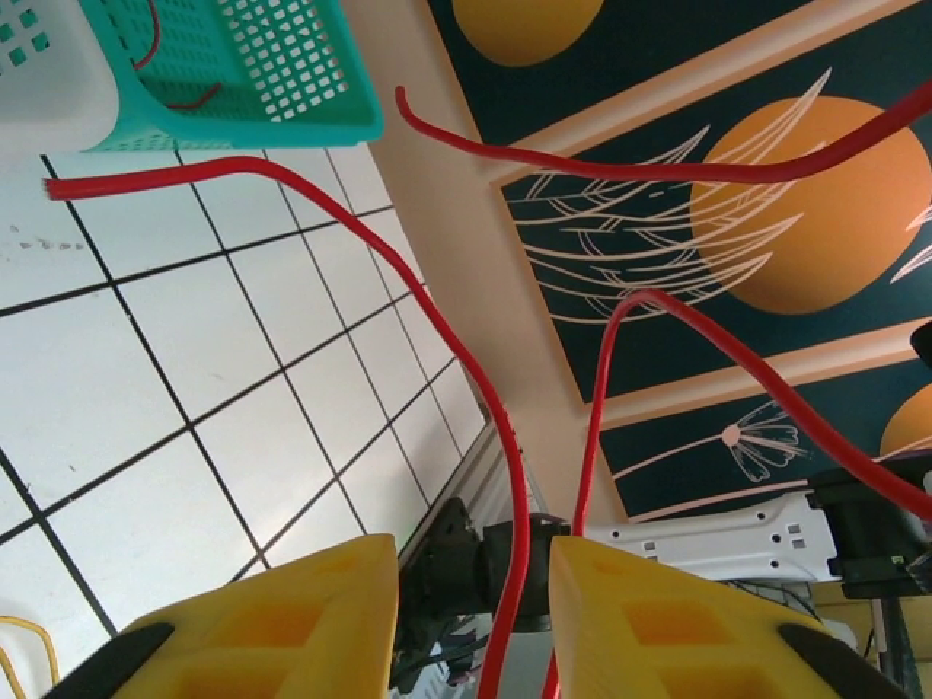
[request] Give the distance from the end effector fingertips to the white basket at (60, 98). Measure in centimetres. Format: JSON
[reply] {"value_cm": 28.0}
